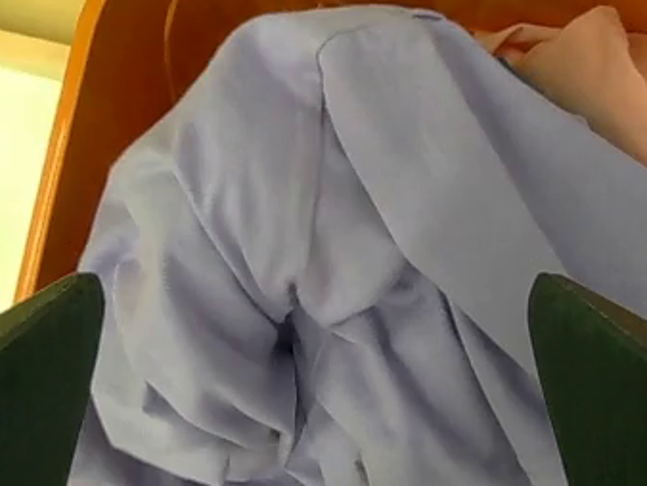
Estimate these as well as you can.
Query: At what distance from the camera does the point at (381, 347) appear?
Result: Roughly 25.7 centimeters.
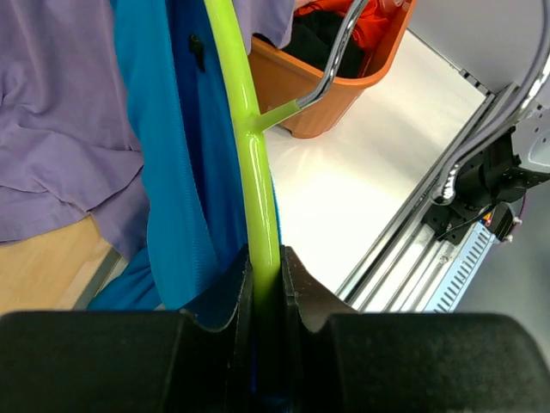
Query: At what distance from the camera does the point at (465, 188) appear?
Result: Roughly 53.4 centimeters.
